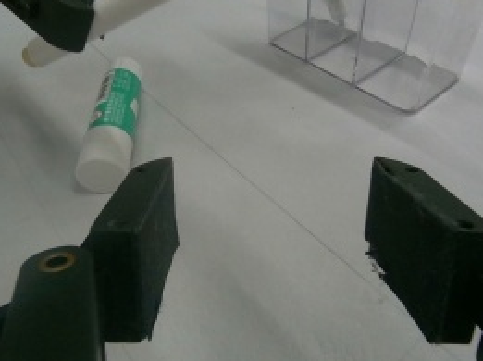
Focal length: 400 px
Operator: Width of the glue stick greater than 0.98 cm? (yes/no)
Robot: Yes
